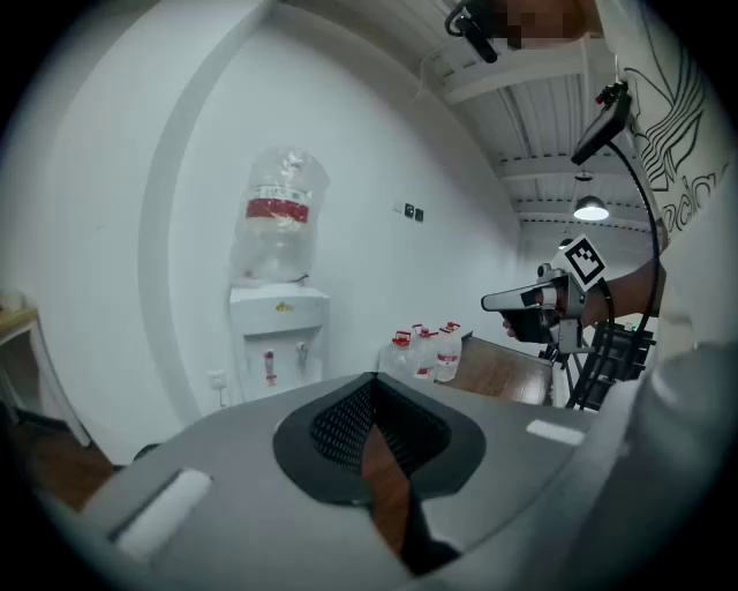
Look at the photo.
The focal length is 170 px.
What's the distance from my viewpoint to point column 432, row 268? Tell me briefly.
Approximately 4.6 feet.

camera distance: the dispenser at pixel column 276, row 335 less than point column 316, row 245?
Yes.

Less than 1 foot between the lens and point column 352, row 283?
No.

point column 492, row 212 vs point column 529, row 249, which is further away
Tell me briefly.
That would be point column 529, row 249.

